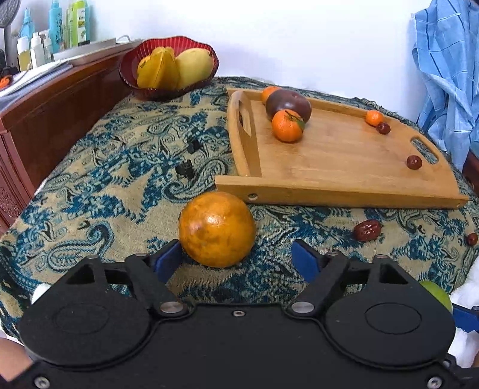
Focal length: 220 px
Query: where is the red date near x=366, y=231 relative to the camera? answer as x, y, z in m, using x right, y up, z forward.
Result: (0.114, -0.038, 0.173)
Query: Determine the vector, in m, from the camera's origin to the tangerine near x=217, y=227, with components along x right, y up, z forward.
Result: (-0.013, -0.023, 0.133)
